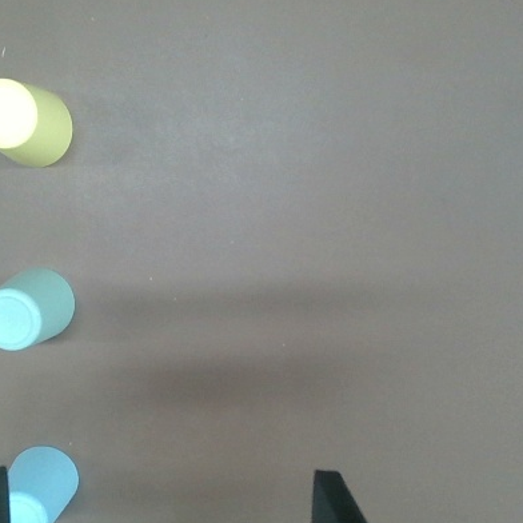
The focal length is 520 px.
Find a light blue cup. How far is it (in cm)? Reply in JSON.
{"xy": [32, 306], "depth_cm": 45.6}
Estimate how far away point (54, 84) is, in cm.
50.3
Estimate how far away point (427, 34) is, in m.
0.492
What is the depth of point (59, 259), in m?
0.532
